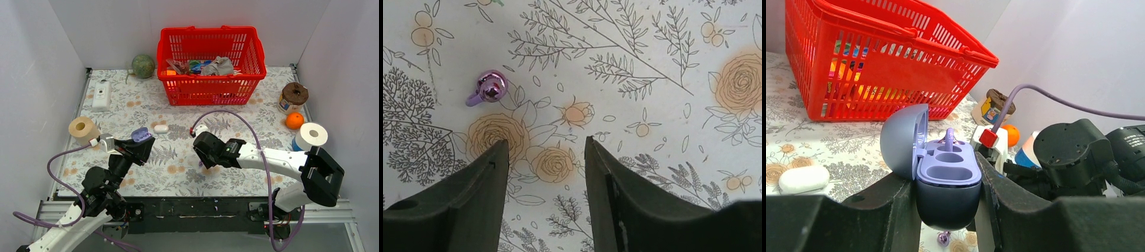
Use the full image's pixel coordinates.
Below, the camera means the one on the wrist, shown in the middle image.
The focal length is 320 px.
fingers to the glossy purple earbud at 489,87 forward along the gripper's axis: 47 millimeters
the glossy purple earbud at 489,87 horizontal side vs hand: Left
